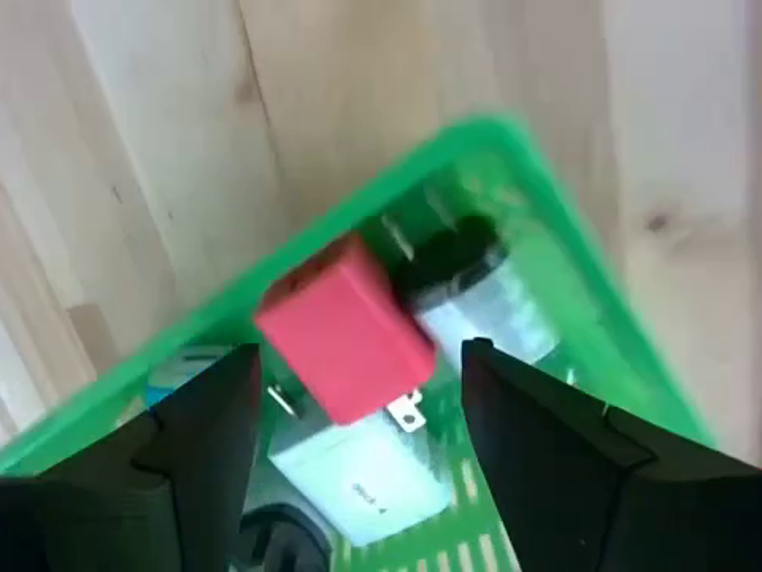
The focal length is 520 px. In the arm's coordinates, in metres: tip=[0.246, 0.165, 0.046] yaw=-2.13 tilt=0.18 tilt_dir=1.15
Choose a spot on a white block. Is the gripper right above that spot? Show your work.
White block: at (365, 480)
Going straight down, the gripper lands at: (380, 329)
Error right in the picture ≈ -0.003 m
Error up in the picture ≈ -0.054 m
Picture right, in the arm's axes = (cos(yaw), sin(yaw)) = (cos(-2.13), sin(-2.13)) = (-0.531, -0.848)
Picture up, in the arm's axes = (-sin(yaw), cos(yaw)) = (0.848, -0.531)
Move = error right × picture right + error up × picture up = -0.003 × (-0.531, -0.848) + (-0.054) × (0.848, -0.531) = (-0.044, 0.031) m
New position = tip + move = (0.246, 0.165) + (-0.044, 0.031) = (0.202, 0.196) m
Length of the move = √((-0.044)² + 0.031²) = 0.054 m
Lined up (within 0.02 m)? 0.054 ≥ 0.02, so no
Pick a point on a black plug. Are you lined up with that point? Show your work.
Black plug: at (453, 256)
Going straight down, the gripper lands at: (380, 329)
Error right in the picture ≈ 0.017 m
Error up in the picture ≈ 0.015 m
Picture right, in the arm's axes = (cos(yaw), sin(yaw)) = (cos(-2.13), sin(-2.13)) = (-0.531, -0.848)
Picture up, in the arm's axes = (-sin(yaw), cos(yaw)) = (0.848, -0.531)
Move = error right × picture right + error up × picture up = 0.017 × (-0.531, -0.848) + 0.015 × (0.848, -0.531) = (0.004, -0.022) m
New position = tip + move = (0.246, 0.165) + (0.004, -0.022) = (0.250, 0.143) m
Length of the move = √(0.004² + (-0.022)²) = 0.022 m
Lined up (within 0.02 m)? 0.022 ≥ 0.02, so no
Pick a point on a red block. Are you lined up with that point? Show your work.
Red block: at (345, 350)
Going straight down, the gripper lands at: (380, 329)
Error right in the picture ≈ -0.008 m
Error up in the picture ≈ -0.006 m
Picture right, in the arm's axes = (cos(yaw), sin(yaw)) = (cos(-2.13), sin(-2.13)) = (-0.531, -0.848)
Picture up, in the arm's axes = (-sin(yaw), cos(yaw)) = (0.848, -0.531)
Move = error right × picture right + error up × picture up = -0.008 × (-0.531, -0.848) + (-0.006) × (0.848, -0.531) = (-0.001, 0.010) m
New position = tip + move = (0.246, 0.165) + (-0.001, 0.010) = (0.245, 0.175) m
Length of the move = √((-0.001)² + 0.010²) = 0.010 m
Lined up (within 0.02 m)? 0.010 < 0.02, so yes
